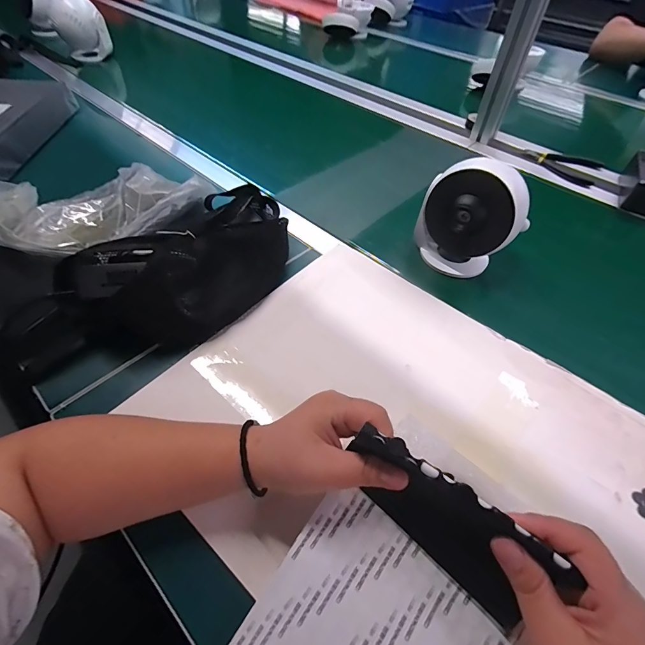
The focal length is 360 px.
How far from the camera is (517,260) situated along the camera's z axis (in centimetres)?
71.0

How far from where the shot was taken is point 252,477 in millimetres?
242

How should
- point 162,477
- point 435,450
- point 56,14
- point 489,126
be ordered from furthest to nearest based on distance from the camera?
point 56,14
point 489,126
point 435,450
point 162,477

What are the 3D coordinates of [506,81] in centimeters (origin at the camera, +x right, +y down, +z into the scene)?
(33.4, -43.8, 64.6)

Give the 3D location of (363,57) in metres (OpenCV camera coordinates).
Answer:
(0.149, -0.962, 1.289)

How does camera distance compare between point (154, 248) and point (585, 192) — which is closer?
point (154, 248)

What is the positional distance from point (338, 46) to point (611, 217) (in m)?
1.008

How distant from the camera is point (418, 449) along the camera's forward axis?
28.5 centimetres

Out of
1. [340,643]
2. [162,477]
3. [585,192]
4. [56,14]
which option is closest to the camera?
[340,643]

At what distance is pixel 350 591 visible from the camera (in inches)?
8.96

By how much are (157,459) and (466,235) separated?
15.73 inches

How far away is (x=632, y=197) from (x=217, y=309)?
0.678 meters

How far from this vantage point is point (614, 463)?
0.322 m

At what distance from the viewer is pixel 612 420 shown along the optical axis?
0.348m

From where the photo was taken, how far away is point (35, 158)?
0.623 metres

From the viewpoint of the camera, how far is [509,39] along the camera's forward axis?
603mm

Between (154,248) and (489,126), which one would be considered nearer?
(154,248)

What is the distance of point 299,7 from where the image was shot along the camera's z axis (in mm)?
1482

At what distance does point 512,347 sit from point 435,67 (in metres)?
1.437

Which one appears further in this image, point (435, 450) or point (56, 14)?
point (56, 14)

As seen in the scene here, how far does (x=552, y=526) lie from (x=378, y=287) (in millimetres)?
307

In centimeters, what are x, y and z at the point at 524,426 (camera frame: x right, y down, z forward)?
(19.3, 10.0, 34.1)

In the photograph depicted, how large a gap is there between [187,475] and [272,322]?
0.193m
